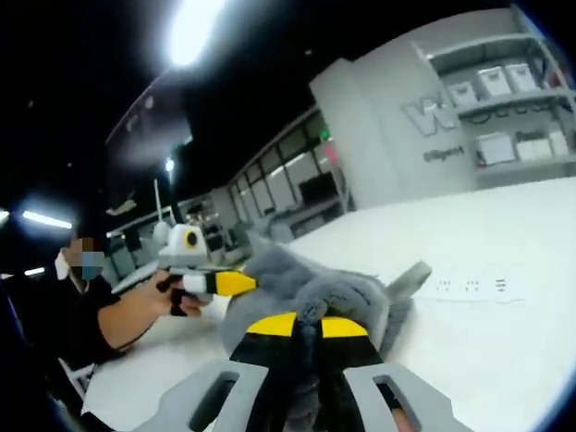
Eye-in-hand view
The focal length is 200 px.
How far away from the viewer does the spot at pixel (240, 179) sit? ~5.9 m
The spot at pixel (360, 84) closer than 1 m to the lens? Nope
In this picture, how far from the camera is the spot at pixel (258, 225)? ~2.5 m
